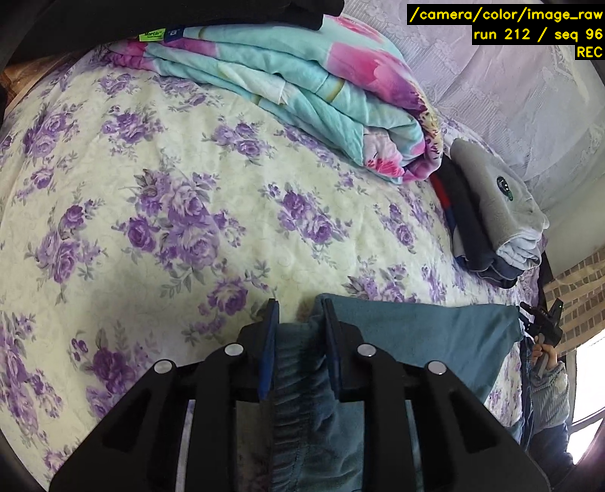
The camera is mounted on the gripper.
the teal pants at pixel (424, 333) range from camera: 7 in
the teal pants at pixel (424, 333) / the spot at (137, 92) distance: 13 in
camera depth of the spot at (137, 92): 5 in
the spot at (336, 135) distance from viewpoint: 8 in
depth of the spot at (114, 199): 4 in
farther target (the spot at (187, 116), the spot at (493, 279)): The spot at (493, 279)
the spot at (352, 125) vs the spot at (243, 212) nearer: The spot at (243, 212)
